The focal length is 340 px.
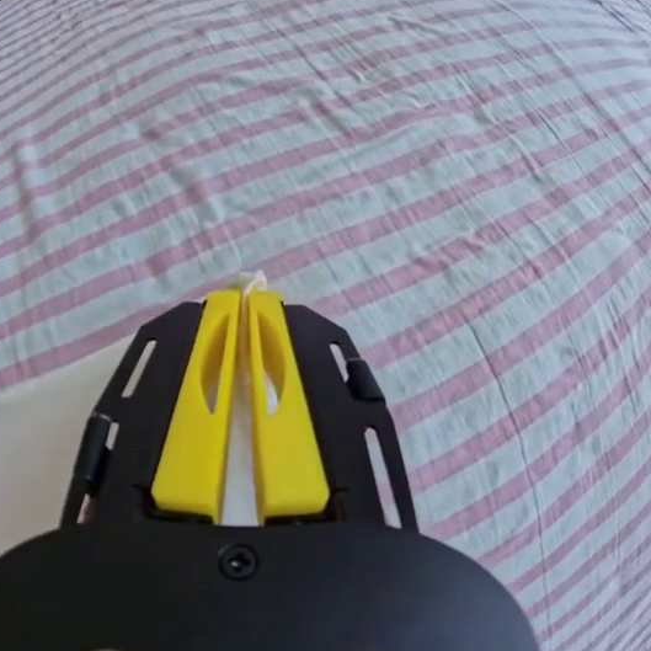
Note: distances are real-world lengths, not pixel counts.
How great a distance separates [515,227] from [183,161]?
268mm

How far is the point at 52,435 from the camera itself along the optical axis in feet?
0.58

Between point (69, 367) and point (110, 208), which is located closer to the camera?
point (69, 367)

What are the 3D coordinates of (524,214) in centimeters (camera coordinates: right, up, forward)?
(16.7, 8.4, 25.6)

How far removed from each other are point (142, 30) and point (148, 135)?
18.1 centimetres

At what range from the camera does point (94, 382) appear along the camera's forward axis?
186 millimetres

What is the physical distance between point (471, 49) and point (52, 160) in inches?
17.91

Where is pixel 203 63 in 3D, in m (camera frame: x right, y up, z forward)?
(-0.104, 0.253, 0.258)

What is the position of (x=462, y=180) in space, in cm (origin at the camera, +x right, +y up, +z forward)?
(11.5, 11.2, 25.9)

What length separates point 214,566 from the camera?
0.04 metres

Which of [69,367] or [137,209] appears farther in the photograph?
[137,209]

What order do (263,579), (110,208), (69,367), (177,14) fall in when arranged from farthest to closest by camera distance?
(177,14) > (110,208) > (69,367) > (263,579)

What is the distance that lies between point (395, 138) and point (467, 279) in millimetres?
128

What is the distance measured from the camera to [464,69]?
28.6 cm

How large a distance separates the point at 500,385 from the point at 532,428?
41mm

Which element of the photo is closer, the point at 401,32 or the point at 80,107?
the point at 80,107

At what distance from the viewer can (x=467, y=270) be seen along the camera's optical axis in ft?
0.78

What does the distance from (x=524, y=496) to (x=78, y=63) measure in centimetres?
58.7

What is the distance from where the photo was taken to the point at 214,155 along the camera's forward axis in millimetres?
242

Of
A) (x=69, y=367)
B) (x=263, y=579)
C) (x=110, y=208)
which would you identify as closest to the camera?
(x=263, y=579)

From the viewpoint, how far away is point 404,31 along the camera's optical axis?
0.29 meters

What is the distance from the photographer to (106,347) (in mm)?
192

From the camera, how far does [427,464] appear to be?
0.676 feet
